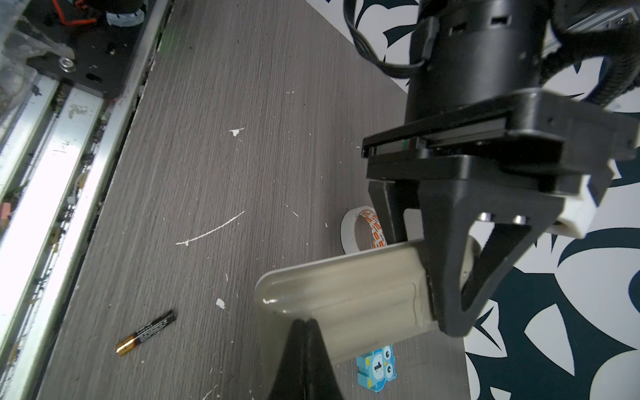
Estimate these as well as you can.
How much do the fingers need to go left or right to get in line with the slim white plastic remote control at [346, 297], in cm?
Right by 2.0 cm.
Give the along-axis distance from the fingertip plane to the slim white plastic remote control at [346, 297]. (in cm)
1.1 cm.
